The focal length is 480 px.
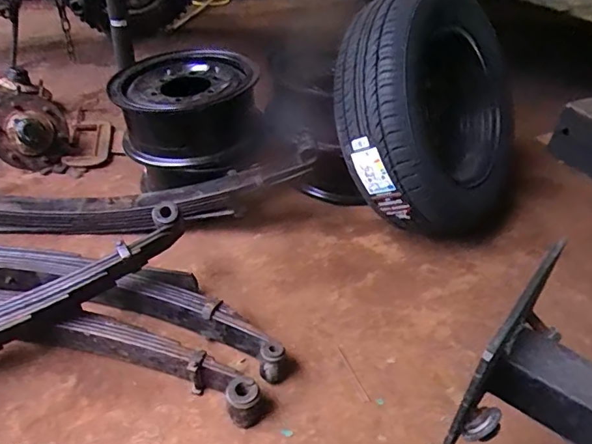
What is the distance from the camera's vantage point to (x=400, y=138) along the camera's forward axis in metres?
1.05

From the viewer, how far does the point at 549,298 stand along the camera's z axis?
1209 millimetres

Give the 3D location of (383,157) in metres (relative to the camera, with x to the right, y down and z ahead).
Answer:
(0.193, -0.144, 1.092)

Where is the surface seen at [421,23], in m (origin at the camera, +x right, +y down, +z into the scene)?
(0.270, -0.428, 1.066)

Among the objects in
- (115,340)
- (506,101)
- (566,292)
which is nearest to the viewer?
(115,340)

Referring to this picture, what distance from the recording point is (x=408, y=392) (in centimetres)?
101.2

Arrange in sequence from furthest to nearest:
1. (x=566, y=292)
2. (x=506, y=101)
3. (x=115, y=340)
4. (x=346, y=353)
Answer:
1. (x=506, y=101)
2. (x=566, y=292)
3. (x=346, y=353)
4. (x=115, y=340)

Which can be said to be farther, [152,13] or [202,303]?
[152,13]

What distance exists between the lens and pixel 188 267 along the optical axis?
122.9 cm

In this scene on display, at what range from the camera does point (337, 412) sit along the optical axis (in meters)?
0.96

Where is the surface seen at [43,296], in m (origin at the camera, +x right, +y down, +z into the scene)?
(-0.494, 0.146, 0.922)

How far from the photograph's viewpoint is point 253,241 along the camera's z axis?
50.82 inches

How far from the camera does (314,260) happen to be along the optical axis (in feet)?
4.20

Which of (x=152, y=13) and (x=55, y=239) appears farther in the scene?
(x=152, y=13)

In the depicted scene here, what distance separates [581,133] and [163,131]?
987mm

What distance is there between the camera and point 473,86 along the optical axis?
1.31m

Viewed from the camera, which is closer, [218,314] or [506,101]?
[218,314]

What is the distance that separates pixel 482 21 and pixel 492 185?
1.376 ft

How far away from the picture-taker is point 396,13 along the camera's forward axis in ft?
3.62

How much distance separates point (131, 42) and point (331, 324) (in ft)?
6.40

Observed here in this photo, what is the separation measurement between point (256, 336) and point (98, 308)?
1.239 ft

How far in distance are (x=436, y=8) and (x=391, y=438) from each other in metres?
0.93

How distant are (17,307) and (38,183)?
67.5 centimetres
